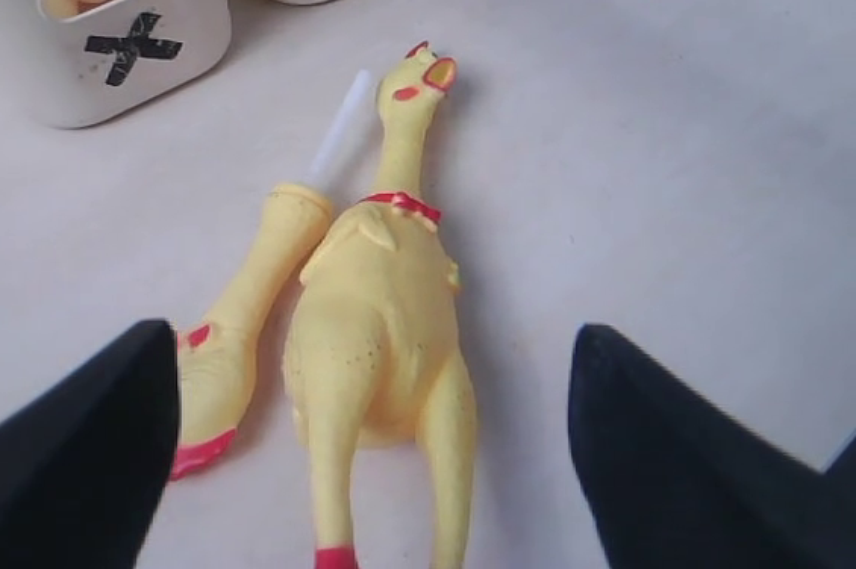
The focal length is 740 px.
Q: Give the distance from the end effector fingertips to the limb at (250, 300). Use a full sentence.
A: The distance from the fingertips to the limb at (250, 300) is 284 mm.
